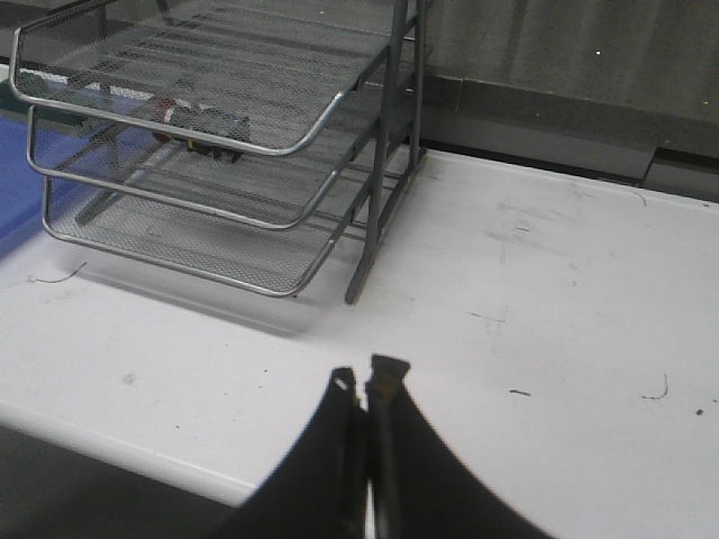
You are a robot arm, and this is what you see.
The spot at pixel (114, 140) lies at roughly 54.7 cm from the camera.
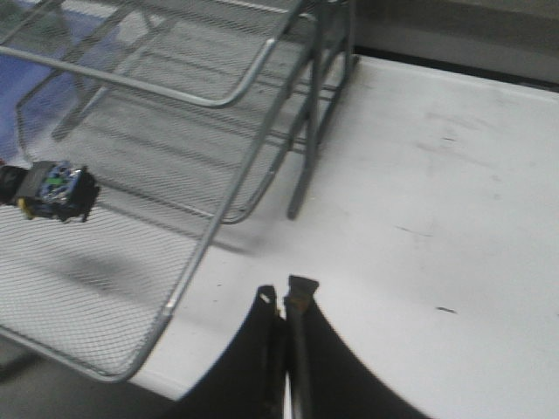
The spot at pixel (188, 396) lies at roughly 6.7 cm from the camera.
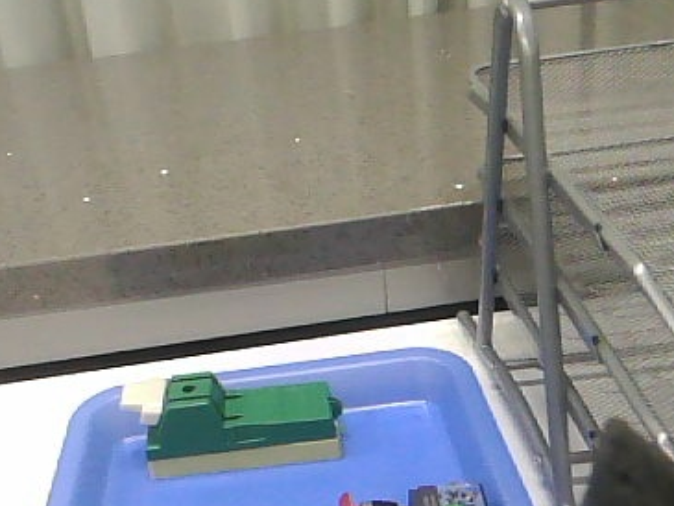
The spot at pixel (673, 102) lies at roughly 60.7 cm from the camera.
